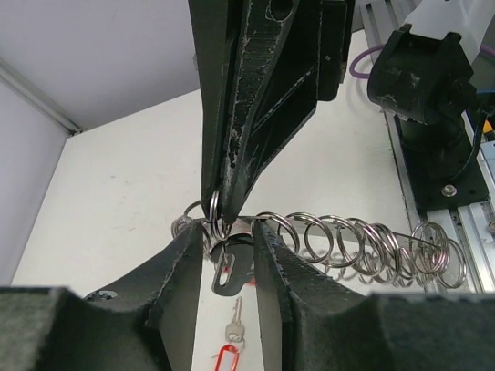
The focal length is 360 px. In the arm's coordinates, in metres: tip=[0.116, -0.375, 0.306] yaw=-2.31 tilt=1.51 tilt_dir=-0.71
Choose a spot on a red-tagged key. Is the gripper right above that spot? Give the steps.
Red-tagged key: at (225, 368)
Spot straight below the gripper: (362, 355)
Gap right in the image ≈ -0.152 m
Gap up in the image ≈ -0.002 m
Image right, in the arm's axes = (cos(yaw), sin(yaw)) = (cos(-2.31), sin(-2.31)) = (-0.674, -0.739)
Image up, in the arm's axes = (-sin(yaw), cos(yaw)) = (0.739, -0.674)
Move = gap right · image right + gap up · image up = -0.152 · (-0.674, -0.739) + (-0.002) · (0.739, -0.674) = (0.101, 0.114) m
Goal = tip + move = (0.116, -0.375) + (0.101, 0.114) = (0.217, -0.261) m
Length of the move = √(0.101² + 0.114²) = 0.152 m
Lined up (within 0.02 m)? 0.152 ≥ 0.02, so no
